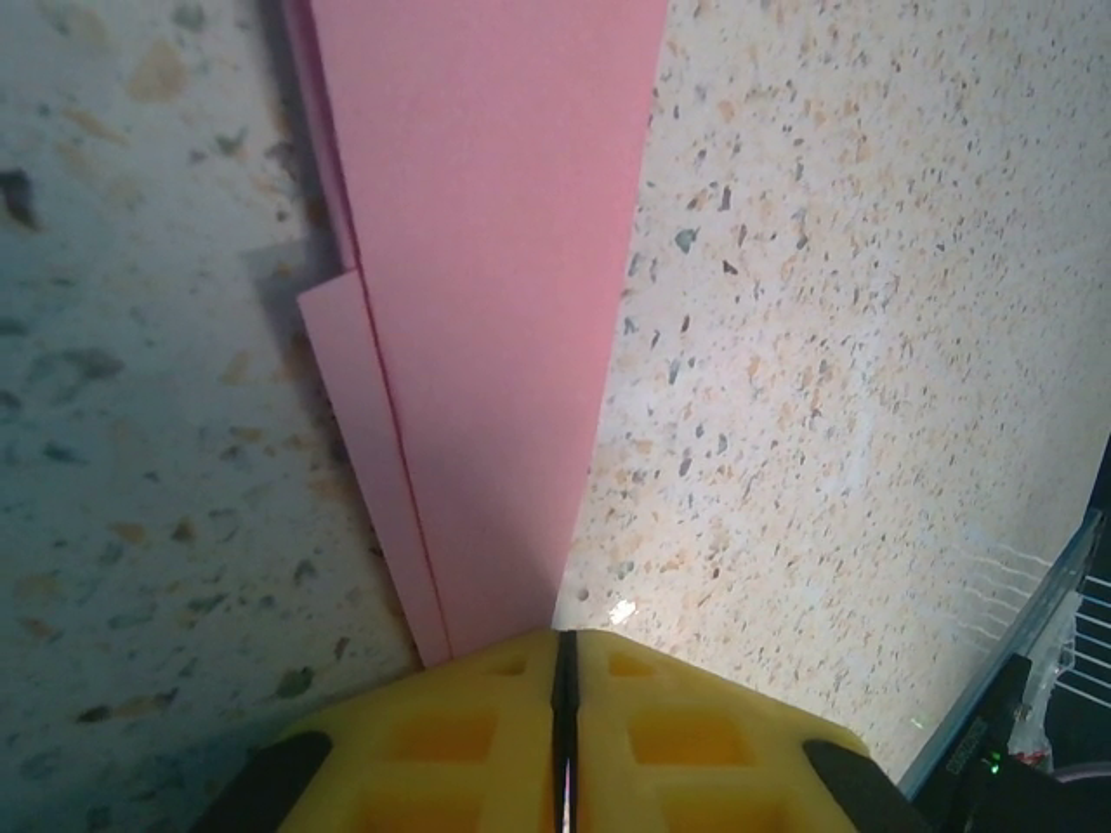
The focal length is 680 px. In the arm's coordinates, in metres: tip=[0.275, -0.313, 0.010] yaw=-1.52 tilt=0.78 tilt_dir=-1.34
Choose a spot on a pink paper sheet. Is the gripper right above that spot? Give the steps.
Pink paper sheet: pixel (492, 117)
Where the gripper would land: (551, 654)
Offset right in the image ≈ -0.010 m
Offset up in the image ≈ 0.069 m
Image right, in the arm's axes = (cos(yaw), sin(yaw)) = (cos(-1.52), sin(-1.52)) = (0.051, -0.999)
Image up, in the arm's axes = (-sin(yaw), cos(yaw)) = (0.999, 0.051)
Move = offset right * image right + offset up * image up = -0.010 * (0.051, -0.999) + 0.069 * (0.999, 0.051) = (0.068, 0.014) m
New position = tip + move = (0.275, -0.313) + (0.068, 0.014) = (0.343, -0.299) m
Length of the move = sqrt(0.068^2 + 0.014^2) = 0.069 m
Lined up (within 0.02 m)? 0.069 >= 0.02, so no
